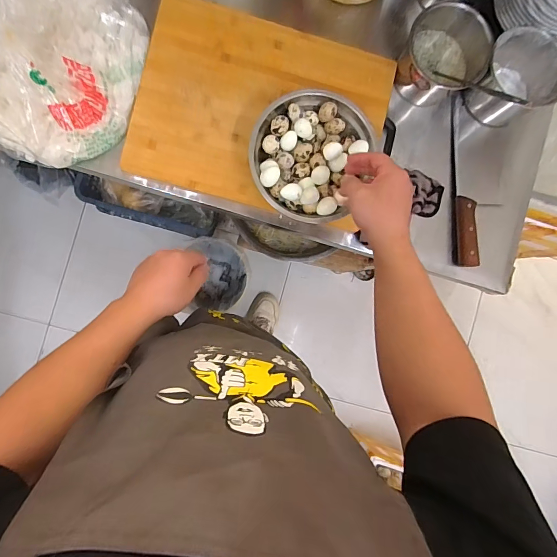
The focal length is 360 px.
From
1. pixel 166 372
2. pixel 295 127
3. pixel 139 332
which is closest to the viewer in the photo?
pixel 166 372

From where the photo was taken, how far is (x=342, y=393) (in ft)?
4.314

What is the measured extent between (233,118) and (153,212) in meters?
0.551

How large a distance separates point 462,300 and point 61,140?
4.679ft

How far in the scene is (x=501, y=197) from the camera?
25.89 inches

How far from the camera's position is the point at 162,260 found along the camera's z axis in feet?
1.423

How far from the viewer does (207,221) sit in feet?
3.175

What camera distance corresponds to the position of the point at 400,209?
1.379ft

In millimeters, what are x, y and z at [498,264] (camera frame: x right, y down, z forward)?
(377, -23, 654)

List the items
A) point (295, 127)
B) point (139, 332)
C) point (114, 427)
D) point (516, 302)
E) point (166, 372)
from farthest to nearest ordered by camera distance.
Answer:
1. point (516, 302)
2. point (295, 127)
3. point (139, 332)
4. point (166, 372)
5. point (114, 427)

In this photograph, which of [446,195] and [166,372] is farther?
[446,195]

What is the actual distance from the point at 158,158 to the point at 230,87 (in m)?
0.162

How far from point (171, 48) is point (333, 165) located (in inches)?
12.00

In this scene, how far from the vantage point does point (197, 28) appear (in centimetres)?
55.2

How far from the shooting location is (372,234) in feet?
1.392

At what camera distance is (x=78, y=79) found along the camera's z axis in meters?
0.508

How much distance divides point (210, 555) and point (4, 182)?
1424 mm

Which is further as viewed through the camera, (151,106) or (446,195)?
(446,195)

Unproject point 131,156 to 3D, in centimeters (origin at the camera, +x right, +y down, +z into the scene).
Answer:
(-22.7, -18.7, 53.8)

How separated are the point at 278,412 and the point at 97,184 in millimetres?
995

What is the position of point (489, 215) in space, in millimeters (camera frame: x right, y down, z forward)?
(371, -111, 672)

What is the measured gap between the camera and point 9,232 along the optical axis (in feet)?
3.922

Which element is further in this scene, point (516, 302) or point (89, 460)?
point (516, 302)
